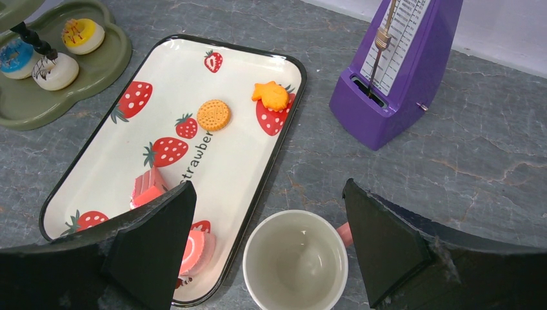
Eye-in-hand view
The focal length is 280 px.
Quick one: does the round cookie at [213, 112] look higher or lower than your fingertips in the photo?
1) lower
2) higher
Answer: 2)
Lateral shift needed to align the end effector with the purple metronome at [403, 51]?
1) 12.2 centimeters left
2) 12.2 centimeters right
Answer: 2)
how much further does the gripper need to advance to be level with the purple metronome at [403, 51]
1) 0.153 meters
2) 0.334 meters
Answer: 1)
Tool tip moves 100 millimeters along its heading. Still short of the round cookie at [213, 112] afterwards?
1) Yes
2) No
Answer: 1)
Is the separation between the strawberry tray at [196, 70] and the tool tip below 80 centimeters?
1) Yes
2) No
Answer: 1)
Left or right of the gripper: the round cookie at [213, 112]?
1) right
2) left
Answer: 2)
